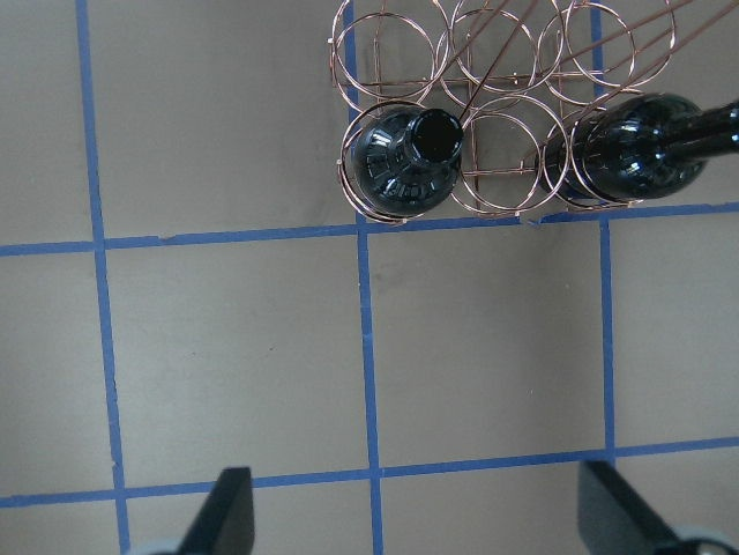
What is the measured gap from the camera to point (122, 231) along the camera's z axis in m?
0.498

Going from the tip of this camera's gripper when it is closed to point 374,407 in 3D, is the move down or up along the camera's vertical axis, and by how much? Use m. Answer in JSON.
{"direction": "down", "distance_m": 0.071}

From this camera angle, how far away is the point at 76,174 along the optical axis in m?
0.492

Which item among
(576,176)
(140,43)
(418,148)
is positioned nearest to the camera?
(418,148)

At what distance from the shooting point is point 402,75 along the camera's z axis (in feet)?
1.661

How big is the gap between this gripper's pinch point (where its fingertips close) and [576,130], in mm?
350

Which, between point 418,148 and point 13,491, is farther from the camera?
point 13,491

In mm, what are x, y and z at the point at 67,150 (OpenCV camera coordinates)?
(-285, -114, 490)

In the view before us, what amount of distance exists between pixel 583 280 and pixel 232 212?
348mm

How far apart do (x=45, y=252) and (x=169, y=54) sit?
0.709 ft

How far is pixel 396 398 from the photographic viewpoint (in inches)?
20.66

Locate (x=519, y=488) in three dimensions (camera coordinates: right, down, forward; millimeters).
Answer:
(144, 216, 538)

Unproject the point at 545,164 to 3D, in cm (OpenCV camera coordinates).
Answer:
(15.0, -9.7, 47.4)

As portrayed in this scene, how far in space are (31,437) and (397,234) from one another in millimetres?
399

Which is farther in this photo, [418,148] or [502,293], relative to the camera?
[502,293]

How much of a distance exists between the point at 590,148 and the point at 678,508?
0.401 metres

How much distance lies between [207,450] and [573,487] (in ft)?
1.207

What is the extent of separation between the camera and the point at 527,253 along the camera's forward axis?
20.64 inches

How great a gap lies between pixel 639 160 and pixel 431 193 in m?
0.142

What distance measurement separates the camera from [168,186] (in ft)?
1.635

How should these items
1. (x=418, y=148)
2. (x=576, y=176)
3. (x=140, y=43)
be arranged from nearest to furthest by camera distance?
(x=418, y=148) < (x=576, y=176) < (x=140, y=43)

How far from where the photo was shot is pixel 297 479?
1.719 ft

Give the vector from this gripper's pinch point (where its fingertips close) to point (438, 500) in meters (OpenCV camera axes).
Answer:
(0.051, 0.166, 0.374)

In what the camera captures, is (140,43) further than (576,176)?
Yes

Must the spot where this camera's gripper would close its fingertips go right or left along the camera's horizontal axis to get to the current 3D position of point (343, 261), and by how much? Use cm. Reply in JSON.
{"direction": "left", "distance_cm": 4.3}

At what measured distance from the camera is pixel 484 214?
48.3 cm

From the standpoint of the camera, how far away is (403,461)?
52.9cm
